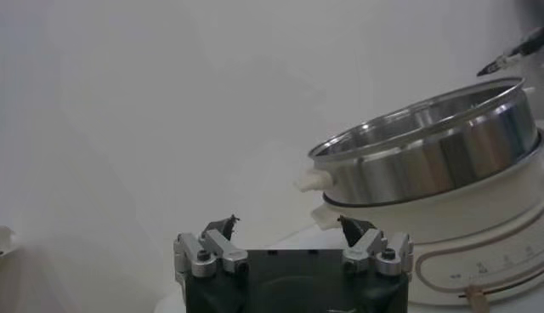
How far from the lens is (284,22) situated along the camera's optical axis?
70.0 cm

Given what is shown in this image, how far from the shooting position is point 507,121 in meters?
0.28

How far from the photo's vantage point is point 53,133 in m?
0.61

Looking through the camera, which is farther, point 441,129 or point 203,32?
point 203,32

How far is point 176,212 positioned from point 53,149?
299 millimetres

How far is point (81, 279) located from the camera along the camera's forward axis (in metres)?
0.64

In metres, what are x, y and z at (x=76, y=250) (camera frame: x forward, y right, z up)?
(0.632, -0.451, -0.211)

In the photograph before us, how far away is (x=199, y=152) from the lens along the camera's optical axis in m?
0.67

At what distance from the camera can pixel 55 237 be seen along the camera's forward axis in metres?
0.62

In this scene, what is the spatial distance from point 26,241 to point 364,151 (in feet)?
2.41

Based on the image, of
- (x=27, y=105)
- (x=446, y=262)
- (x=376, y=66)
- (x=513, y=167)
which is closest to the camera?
(x=513, y=167)

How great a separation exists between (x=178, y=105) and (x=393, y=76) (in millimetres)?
575

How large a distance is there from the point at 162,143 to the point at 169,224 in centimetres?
19.4

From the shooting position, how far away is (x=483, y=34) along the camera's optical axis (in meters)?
0.81

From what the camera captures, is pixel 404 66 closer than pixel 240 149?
No

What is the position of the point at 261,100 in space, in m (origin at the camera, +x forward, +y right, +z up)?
(0.698, -0.030, 0.141)

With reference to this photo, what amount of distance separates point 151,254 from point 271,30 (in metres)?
0.62

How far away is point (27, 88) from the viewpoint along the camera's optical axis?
59.2cm

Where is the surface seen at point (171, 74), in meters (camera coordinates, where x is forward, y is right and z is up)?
(0.651, -0.239, 0.194)

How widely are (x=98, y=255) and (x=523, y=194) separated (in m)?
0.78

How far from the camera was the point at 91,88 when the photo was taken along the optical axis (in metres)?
0.62

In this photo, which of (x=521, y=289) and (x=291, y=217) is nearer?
(x=521, y=289)

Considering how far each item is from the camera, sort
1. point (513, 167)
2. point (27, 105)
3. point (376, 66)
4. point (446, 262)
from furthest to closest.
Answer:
point (376, 66), point (27, 105), point (446, 262), point (513, 167)
